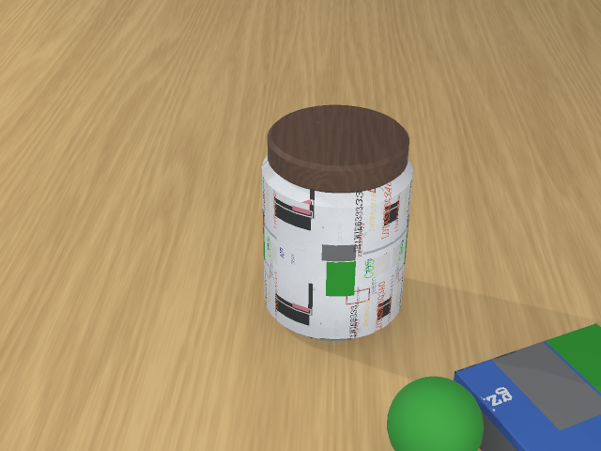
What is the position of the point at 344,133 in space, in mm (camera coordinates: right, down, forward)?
(22, -46, 427)

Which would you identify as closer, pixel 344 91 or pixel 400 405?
pixel 400 405

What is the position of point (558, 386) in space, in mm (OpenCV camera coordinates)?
(119, 74, 390)

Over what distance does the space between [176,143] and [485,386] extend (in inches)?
13.70

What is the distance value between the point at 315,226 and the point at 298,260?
25 millimetres

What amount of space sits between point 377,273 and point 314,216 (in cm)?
5.0

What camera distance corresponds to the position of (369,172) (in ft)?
1.319

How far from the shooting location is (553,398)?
1.258 ft

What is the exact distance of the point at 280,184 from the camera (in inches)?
16.48

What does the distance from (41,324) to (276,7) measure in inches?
21.82

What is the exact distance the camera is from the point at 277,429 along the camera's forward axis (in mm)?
405

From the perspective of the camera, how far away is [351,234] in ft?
1.361

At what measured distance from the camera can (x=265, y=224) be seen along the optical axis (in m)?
0.443

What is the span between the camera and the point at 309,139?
42.2 centimetres

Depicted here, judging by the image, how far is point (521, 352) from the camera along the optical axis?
410 millimetres

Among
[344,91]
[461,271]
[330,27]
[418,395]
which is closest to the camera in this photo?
[418,395]

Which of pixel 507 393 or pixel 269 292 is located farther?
pixel 269 292
